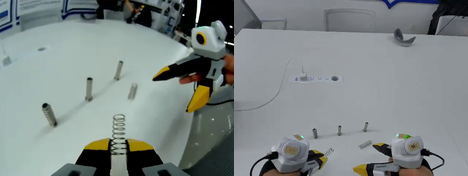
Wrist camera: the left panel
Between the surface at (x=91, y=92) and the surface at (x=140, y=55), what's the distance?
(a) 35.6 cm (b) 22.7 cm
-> a
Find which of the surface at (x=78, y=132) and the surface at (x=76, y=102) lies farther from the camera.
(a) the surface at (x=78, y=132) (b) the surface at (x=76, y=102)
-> b
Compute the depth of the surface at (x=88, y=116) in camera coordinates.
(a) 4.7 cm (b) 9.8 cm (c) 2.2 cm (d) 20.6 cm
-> d
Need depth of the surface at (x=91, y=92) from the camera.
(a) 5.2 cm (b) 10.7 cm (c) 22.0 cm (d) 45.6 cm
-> c
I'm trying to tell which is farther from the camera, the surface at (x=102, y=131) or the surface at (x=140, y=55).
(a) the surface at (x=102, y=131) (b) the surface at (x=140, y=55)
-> b
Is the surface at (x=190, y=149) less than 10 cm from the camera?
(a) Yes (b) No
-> b
